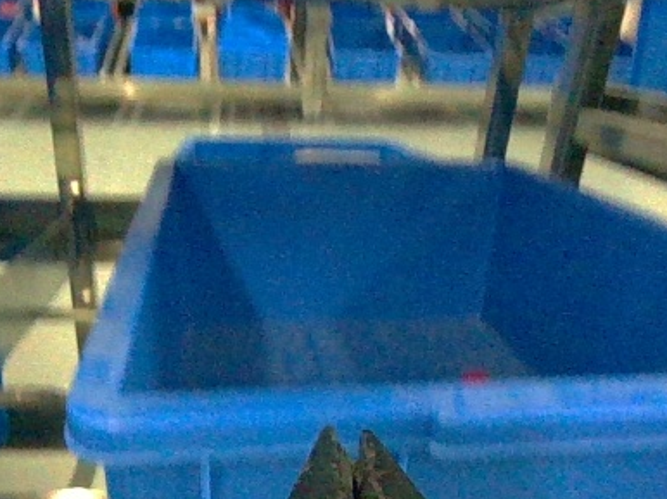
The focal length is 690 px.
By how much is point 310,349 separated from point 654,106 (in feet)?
1.965

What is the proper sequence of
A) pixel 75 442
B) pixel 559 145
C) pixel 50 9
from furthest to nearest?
1. pixel 559 145
2. pixel 50 9
3. pixel 75 442

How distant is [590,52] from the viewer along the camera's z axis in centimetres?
103.2

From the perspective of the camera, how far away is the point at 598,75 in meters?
1.043

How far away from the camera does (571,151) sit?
1085 millimetres

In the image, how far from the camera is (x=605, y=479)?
24.9 cm

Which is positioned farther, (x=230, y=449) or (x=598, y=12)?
(x=598, y=12)

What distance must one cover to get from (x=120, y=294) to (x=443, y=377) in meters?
0.384

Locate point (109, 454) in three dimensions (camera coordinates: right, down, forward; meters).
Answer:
(-0.069, 0.064, 0.207)

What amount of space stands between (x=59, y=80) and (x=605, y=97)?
2.606ft

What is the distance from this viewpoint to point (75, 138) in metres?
1.016

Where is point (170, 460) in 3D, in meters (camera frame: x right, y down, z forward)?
(-0.051, 0.066, 0.211)

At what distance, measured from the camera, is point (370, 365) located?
63.9cm

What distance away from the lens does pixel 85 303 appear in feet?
3.530

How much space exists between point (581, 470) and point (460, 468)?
0.045 meters

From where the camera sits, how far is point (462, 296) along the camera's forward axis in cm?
74.5

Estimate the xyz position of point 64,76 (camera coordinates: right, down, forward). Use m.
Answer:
(-0.384, -0.247, 0.979)

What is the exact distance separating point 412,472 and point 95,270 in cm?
100.3

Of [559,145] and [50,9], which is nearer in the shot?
[50,9]

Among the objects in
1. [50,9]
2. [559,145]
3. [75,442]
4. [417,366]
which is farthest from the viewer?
[559,145]

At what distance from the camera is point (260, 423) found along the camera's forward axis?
21.4 cm

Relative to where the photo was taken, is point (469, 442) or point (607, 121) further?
point (607, 121)

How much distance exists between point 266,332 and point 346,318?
0.296ft
